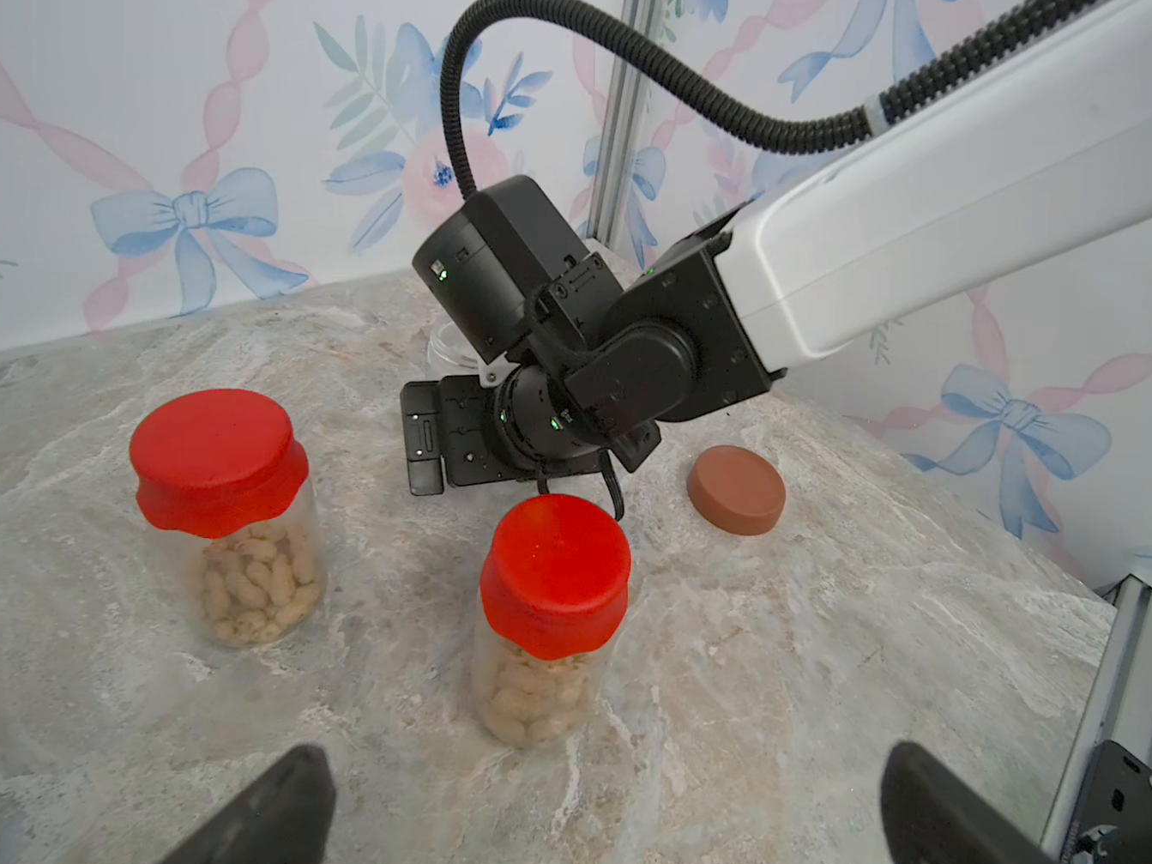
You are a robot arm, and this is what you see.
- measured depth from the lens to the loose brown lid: 47.8 cm.
